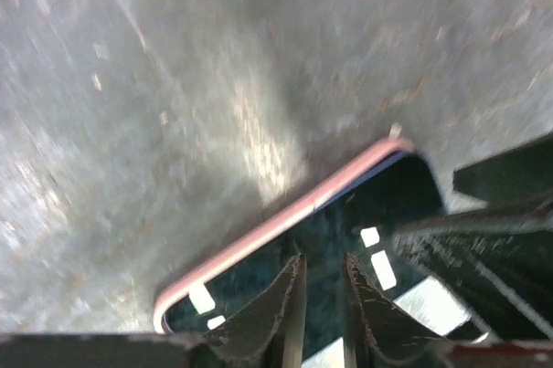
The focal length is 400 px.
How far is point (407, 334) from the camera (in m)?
0.077
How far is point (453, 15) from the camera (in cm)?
20.3
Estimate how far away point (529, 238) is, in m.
0.128
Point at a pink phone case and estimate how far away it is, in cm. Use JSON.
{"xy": [388, 146], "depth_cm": 20.0}
